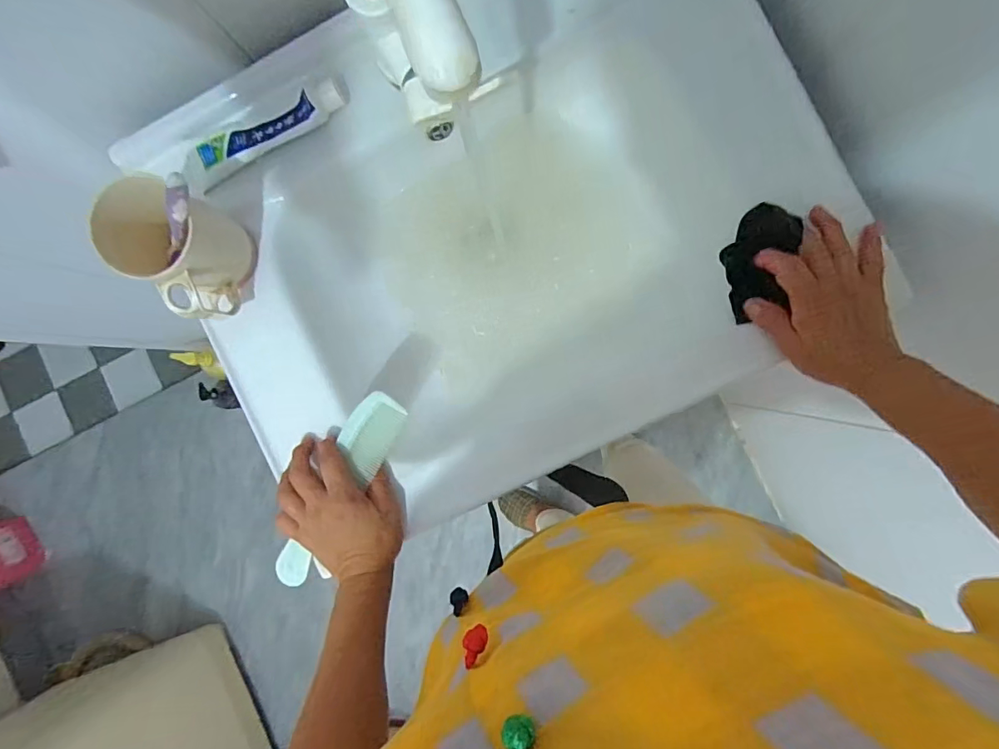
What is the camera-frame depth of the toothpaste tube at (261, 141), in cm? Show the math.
Edge pixels: (183, 179), (340, 87)
Actual size parallel to the image plane ≈ 17.3 cm
Size in the image = √((340 - 183)² + (179 - 87)²) = 182 px
Focal length ≈ 490 px
Depth = focal length × actual size / size in the image = 490 × 17.3 / 182 = 46.6 cm
